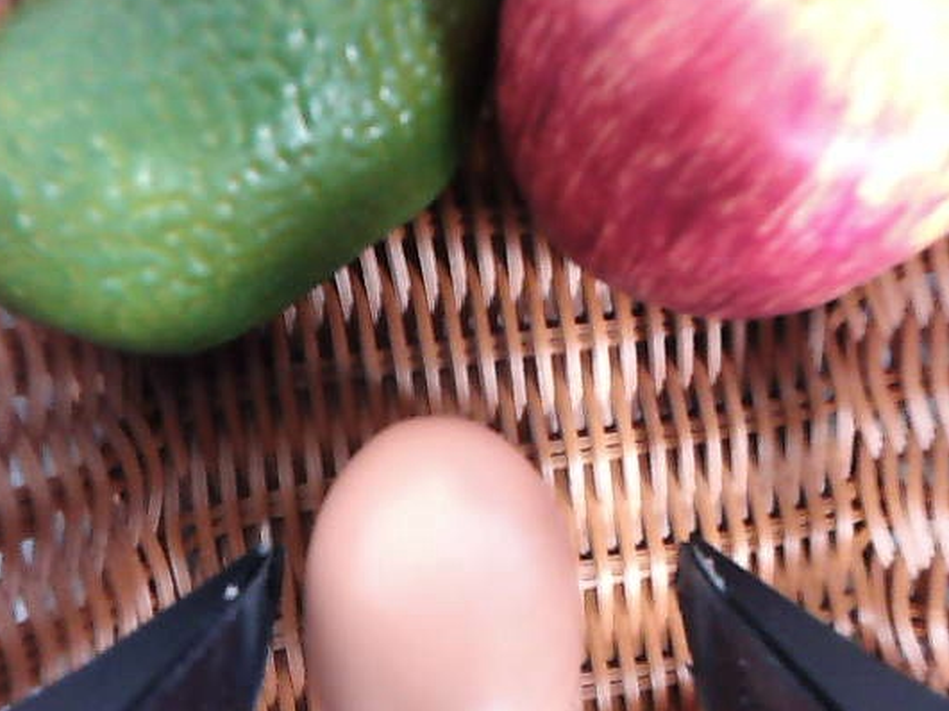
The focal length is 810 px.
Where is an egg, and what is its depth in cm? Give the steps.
Pixel: (447, 620)
Opposite edges: (306, 609), (579, 609)
Size in the image = 579 - 306 = 273 px
Physical size: about 4.1 cm
Distance from the camera = focal length * physical size / size in the image = 810 * 4.1 / 273 = 12.2 cm
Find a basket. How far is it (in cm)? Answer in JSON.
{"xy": [848, 443], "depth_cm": 15.2}
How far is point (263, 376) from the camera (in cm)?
14.7
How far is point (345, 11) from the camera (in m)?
0.096
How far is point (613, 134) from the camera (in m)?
0.089
